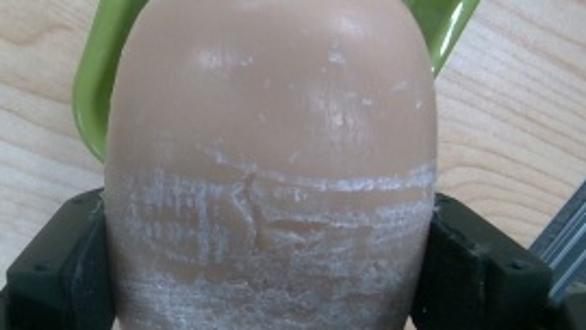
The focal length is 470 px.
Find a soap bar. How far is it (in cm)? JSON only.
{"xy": [270, 163], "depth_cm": 6.8}
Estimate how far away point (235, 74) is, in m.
0.068
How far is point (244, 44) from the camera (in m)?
0.067
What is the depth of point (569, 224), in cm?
93.3
